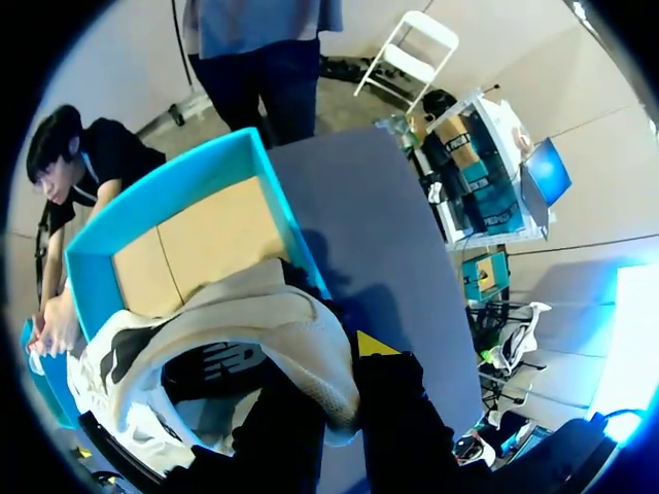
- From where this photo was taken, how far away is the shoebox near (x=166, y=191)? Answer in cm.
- 22.1 cm.
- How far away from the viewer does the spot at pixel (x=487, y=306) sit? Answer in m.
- 1.466 m.
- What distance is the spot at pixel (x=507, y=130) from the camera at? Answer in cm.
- 75.5 cm.
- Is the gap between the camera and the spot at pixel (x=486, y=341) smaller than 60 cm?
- Nope.
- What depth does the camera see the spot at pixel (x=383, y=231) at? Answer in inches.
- 16.4 in.
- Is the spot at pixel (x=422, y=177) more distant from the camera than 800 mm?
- Yep.
